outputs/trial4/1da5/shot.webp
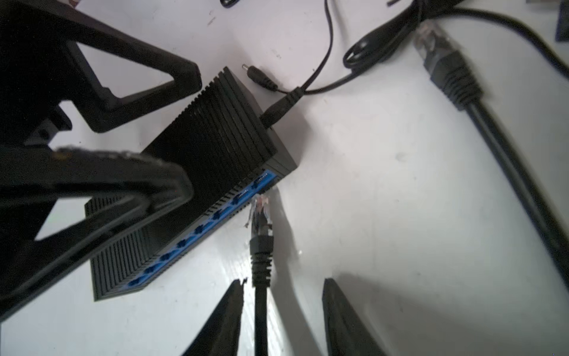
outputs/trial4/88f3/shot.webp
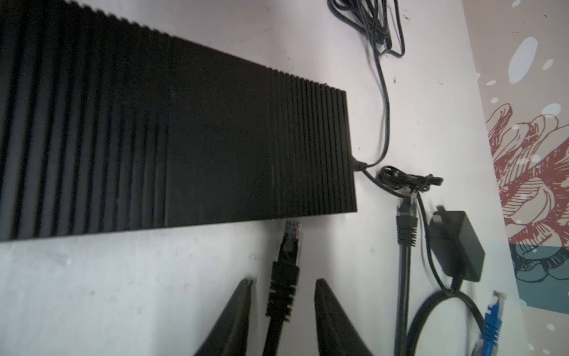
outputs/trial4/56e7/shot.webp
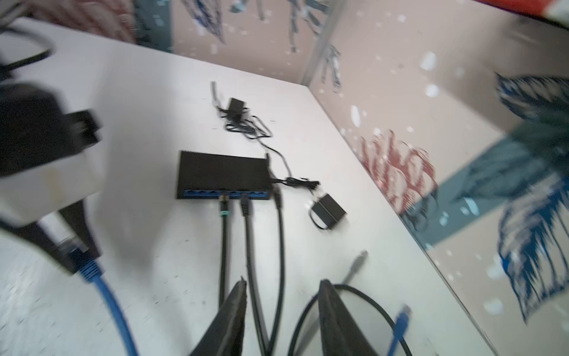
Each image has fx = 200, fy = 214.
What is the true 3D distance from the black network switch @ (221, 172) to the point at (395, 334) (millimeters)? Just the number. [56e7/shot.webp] 322
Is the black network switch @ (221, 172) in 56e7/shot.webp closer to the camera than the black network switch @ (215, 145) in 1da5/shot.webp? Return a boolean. False
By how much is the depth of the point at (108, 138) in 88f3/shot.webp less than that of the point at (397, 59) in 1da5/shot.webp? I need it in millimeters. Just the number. 49
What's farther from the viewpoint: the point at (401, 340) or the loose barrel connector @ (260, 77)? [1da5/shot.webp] loose barrel connector @ (260, 77)
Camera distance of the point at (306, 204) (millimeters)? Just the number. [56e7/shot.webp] 364
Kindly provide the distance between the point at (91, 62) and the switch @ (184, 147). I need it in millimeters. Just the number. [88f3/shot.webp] 35
